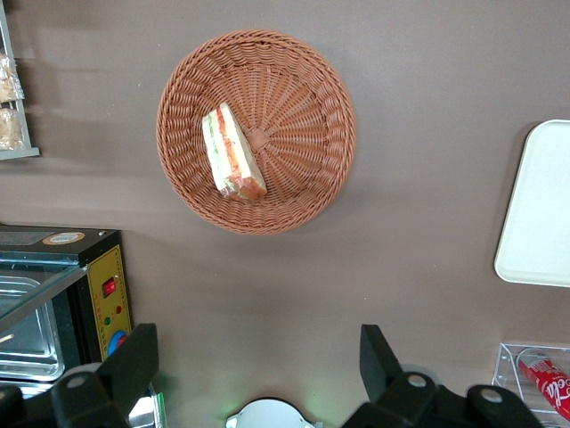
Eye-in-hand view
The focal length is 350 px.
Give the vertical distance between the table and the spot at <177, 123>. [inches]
1.4 inches
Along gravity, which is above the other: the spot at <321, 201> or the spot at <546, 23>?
the spot at <321, 201>
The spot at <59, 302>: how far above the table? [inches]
5.3 inches
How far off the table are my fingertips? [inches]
16.8 inches
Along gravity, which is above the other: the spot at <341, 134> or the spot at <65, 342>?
the spot at <65, 342>
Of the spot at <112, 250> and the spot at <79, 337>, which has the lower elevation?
the spot at <112, 250>
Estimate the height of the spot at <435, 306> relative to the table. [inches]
0.0 inches
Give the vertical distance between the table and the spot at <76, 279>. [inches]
5.3 inches
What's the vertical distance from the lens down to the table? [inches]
22.3 inches
